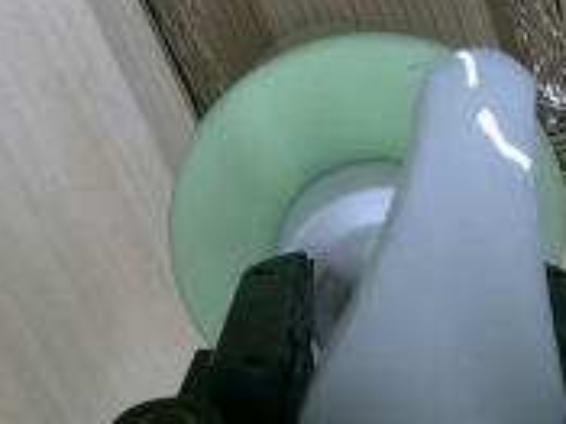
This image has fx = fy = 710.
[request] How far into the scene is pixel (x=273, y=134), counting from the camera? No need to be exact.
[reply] Seen from the camera, pixel (x=273, y=134) lies at a depth of 17 cm.
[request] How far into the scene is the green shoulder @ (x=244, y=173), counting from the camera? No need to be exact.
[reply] Seen from the camera, the green shoulder @ (x=244, y=173) lies at a depth of 17 cm.
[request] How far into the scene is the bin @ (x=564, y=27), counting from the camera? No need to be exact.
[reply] Seen from the camera, the bin @ (x=564, y=27) lies at a depth of 30 cm.
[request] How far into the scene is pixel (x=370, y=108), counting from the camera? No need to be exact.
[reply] Seen from the camera, pixel (x=370, y=108) lies at a depth of 17 cm.
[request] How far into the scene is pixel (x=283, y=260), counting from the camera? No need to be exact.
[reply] Seen from the camera, pixel (x=283, y=260) lies at a depth of 12 cm.
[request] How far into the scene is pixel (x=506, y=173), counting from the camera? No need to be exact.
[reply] Seen from the camera, pixel (x=506, y=173) lies at a depth of 7 cm.
